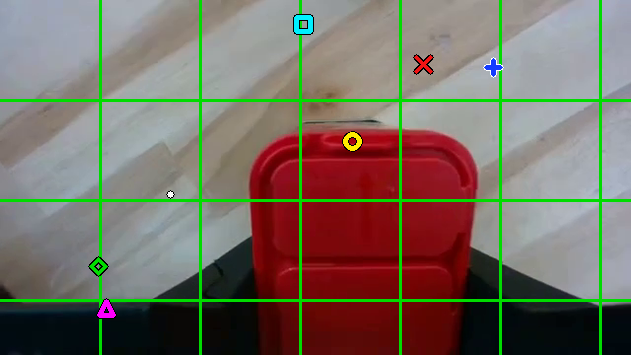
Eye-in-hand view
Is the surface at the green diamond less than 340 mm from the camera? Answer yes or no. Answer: Yes.
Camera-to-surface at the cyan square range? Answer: From the lens, the surface at the cyan square is about 134 mm away.
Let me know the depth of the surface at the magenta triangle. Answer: The surface at the magenta triangle has a depth from the camera of 35 mm.
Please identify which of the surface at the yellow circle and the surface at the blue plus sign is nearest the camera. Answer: When the surface at the yellow circle and the surface at the blue plus sign are compared by distance to the camera, the closer is the surface at the yellow circle.
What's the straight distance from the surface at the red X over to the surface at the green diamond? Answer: The distance of the surface at the red X from the surface at the green diamond is about 192 mm.
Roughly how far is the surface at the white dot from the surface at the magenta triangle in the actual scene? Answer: The direct distance between the surface at the white dot and the surface at the magenta triangle works out to 132 mm.
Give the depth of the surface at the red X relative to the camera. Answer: The surface at the red X appears at a camera distance of 141 mm.
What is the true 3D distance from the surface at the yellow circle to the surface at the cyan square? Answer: The distance separating the surface at the yellow circle and the surface at the cyan square is roughly 92 mm.
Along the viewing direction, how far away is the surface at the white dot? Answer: The picture puts the surface at the white dot at a depth of 157 mm.
